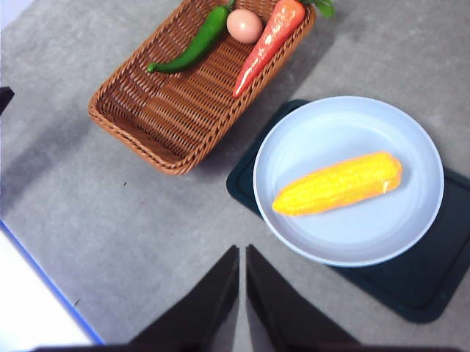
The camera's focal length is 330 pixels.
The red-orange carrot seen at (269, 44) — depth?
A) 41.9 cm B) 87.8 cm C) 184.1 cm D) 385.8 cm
A
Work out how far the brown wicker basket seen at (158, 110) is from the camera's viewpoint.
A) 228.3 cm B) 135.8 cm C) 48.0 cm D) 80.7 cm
C
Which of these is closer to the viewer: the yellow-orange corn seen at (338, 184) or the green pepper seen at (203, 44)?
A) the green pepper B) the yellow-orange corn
B
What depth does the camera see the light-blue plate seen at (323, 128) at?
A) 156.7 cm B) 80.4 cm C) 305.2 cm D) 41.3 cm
D
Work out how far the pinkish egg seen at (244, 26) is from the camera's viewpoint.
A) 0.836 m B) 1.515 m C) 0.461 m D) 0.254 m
C
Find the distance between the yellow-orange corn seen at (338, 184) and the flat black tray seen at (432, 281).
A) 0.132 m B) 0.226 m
A
